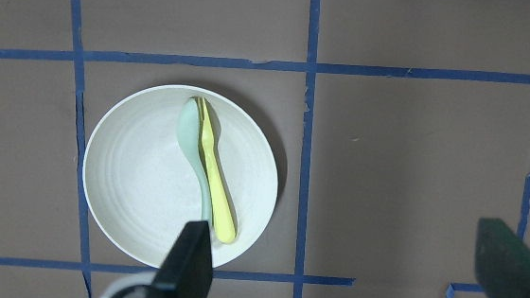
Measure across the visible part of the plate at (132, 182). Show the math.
True size ~ 19.9 cm
Opposite edges: (83, 176), (277, 176)
Apparent size = 277 - 83 = 194 px
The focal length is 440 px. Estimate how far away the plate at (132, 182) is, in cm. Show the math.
Depth = focal length * true size / apparent size = 440 * 19.9 / 194 = 45.1 cm
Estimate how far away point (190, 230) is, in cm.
13.5
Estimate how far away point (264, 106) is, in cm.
46.5
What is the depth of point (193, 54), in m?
0.456
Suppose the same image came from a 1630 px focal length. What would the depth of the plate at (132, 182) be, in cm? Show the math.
Depth = focal length * true size / apparent size = 1630 * 19.9 / 194 = 167.2 cm
